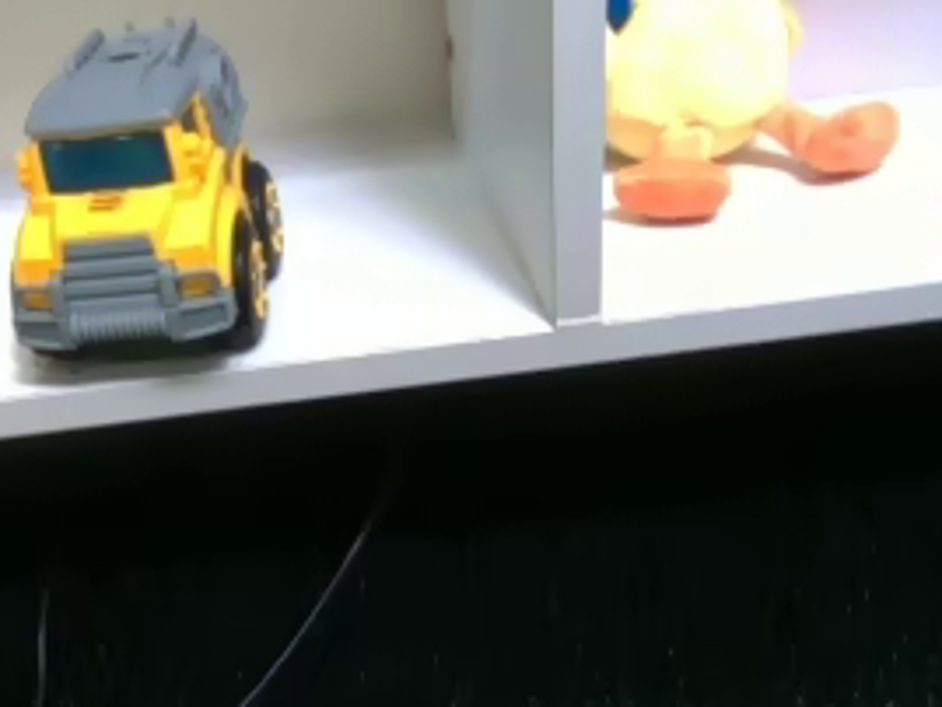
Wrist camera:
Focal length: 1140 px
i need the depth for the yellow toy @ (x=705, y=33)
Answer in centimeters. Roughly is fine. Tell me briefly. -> Around 34 centimetres.
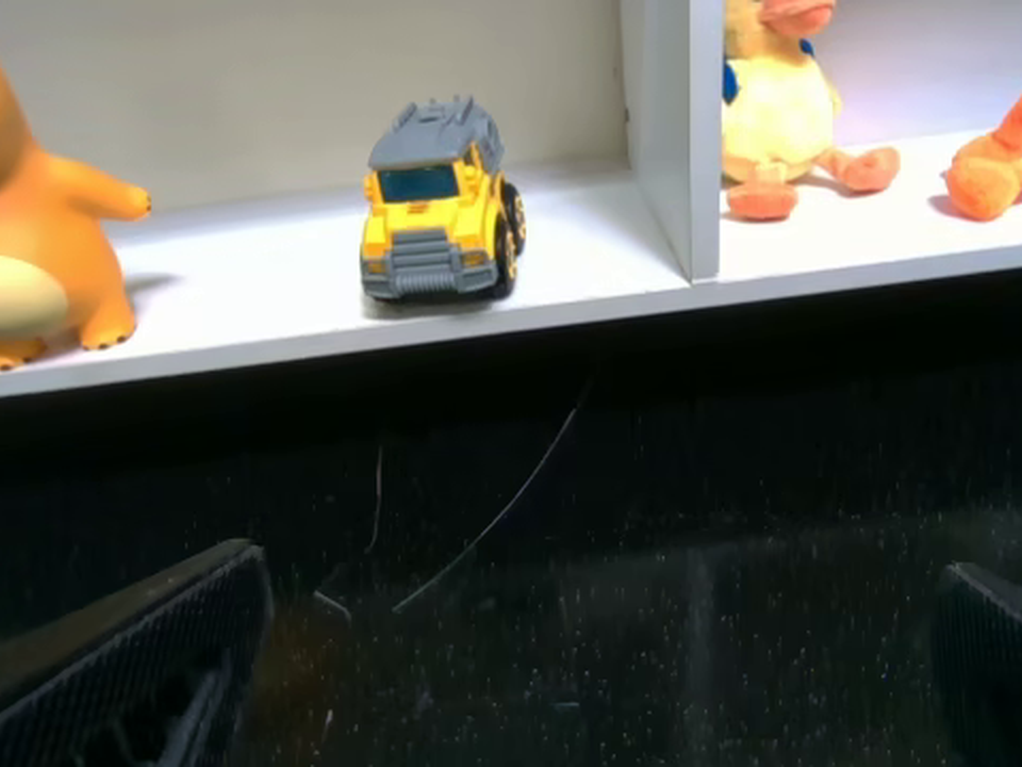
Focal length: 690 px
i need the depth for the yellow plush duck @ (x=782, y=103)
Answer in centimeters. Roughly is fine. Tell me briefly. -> Around 34 centimetres.
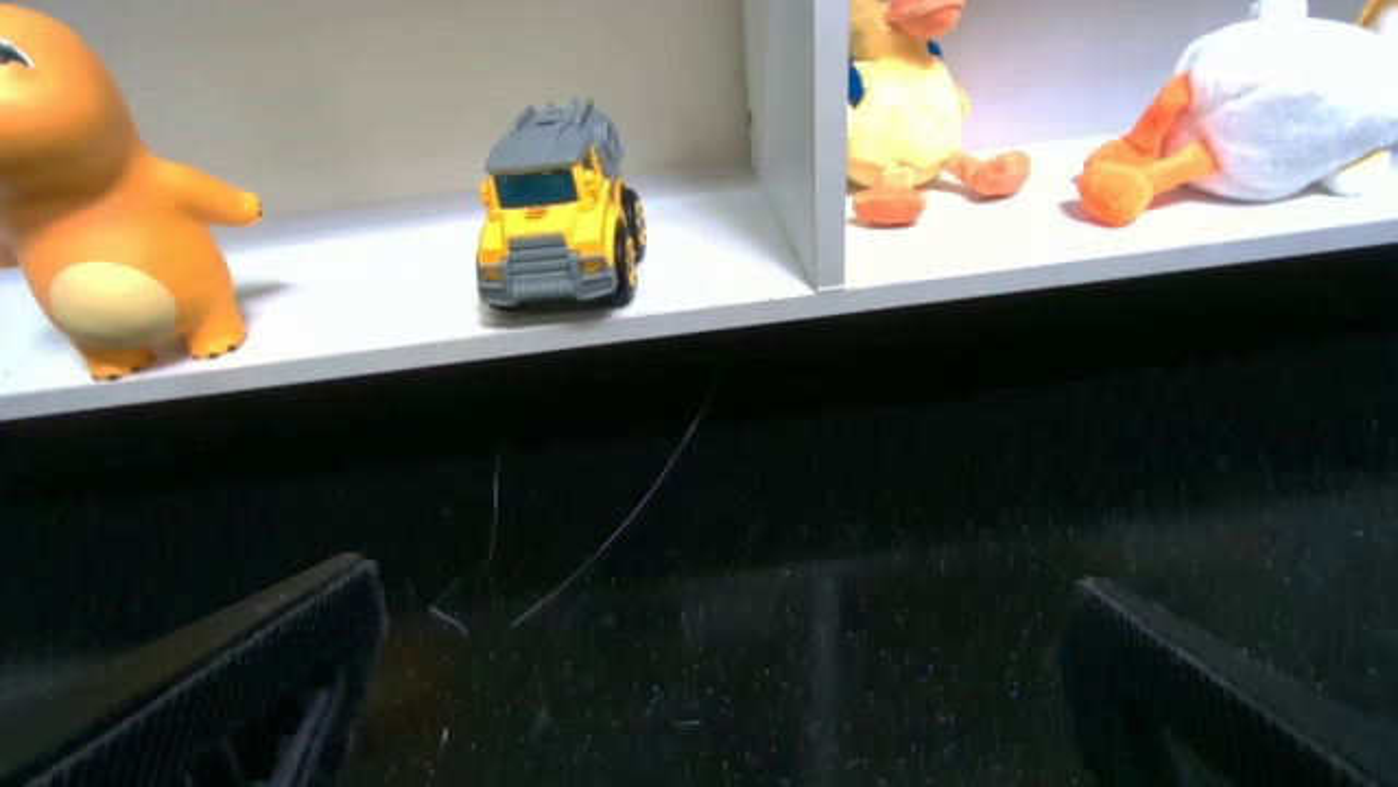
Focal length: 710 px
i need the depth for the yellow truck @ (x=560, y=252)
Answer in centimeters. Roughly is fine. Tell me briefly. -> Around 28 centimetres.
